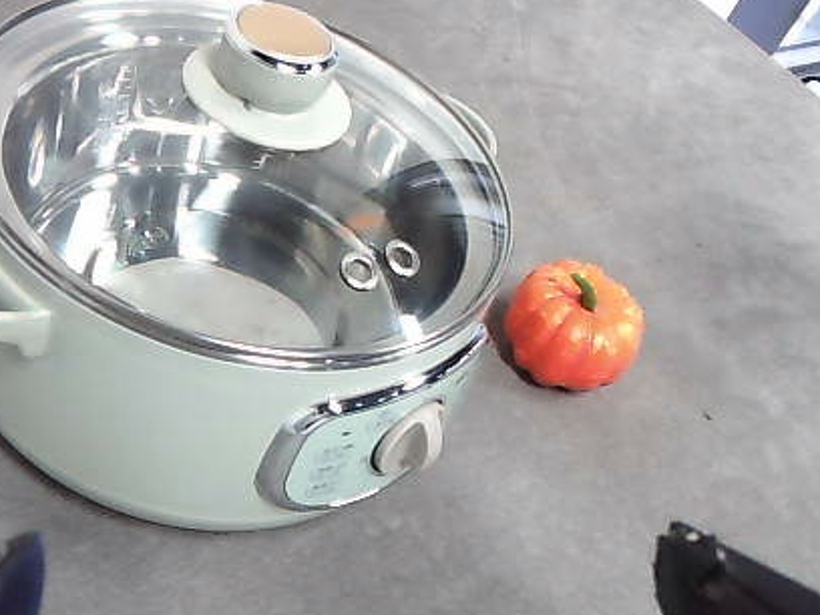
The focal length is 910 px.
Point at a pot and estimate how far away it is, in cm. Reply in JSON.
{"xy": [226, 232], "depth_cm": 52.1}
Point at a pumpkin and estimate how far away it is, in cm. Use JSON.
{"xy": [573, 322], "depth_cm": 52.7}
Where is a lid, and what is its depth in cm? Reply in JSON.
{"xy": [306, 230], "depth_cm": 51.4}
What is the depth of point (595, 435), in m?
0.55
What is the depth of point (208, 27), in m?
0.46
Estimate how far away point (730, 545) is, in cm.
52.2
